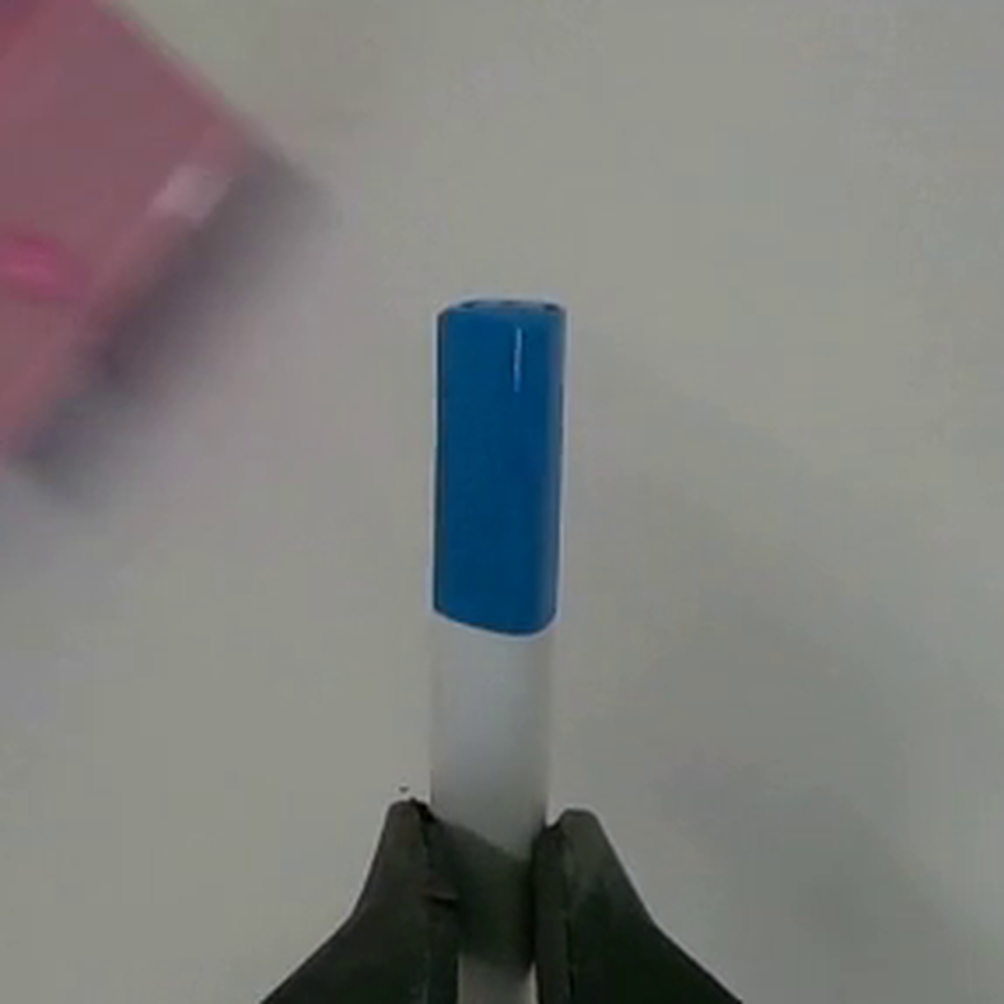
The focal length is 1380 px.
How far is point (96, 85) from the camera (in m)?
0.375
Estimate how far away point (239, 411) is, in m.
0.510
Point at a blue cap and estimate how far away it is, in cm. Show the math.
Location: (498, 351)
Endpoints: (495, 631), (502, 302)
Span in pixels = sqrt((502 - 495)^2 + (631 - 302)^2) = 329 px
Actual span ≈ 3.0 cm
Depth = focal length * actual span / span in pixels = 1380 * 3.0 / 329 = 12.6 cm
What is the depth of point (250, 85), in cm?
54.2
